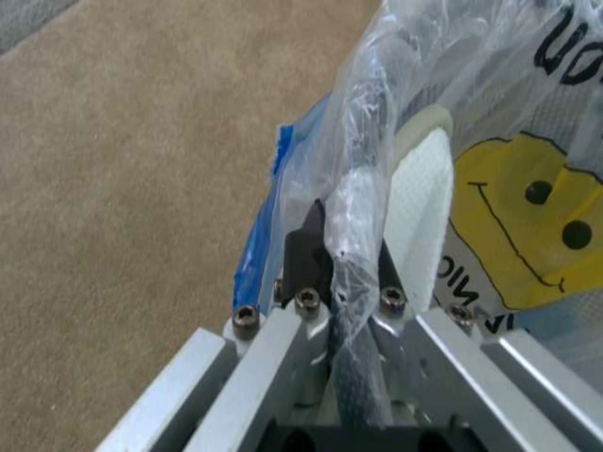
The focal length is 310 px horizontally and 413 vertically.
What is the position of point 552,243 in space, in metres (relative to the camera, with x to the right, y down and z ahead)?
(0.161, 0.006, 0.193)

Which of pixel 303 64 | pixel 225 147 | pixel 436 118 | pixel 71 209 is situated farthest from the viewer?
pixel 303 64

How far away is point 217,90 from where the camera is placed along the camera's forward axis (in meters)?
0.51

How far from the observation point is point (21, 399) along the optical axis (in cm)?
27.9

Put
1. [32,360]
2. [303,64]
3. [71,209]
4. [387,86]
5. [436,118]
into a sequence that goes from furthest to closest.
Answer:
[303,64] > [71,209] > [32,360] > [436,118] > [387,86]

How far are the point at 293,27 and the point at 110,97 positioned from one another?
381mm

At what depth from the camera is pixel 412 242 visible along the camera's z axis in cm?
14.6

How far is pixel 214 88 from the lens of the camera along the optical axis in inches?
19.99

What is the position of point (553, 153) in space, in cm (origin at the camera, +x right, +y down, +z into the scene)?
(14.6, -3.3, 17.4)

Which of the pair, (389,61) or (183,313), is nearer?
(389,61)

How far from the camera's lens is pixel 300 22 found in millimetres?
668

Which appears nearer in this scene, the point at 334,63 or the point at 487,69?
the point at 487,69

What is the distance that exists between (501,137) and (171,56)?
1.624 feet

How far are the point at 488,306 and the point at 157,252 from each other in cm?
34.8

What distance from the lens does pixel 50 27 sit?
44.8cm

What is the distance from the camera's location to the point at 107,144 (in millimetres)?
405

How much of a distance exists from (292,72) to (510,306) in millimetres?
488

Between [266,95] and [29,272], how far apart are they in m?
0.38

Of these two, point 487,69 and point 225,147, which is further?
point 225,147

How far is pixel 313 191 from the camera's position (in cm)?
14.0

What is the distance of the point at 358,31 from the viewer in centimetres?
73.2

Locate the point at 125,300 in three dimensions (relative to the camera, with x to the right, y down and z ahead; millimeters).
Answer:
(-194, 59, 340)

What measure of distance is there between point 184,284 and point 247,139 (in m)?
0.21
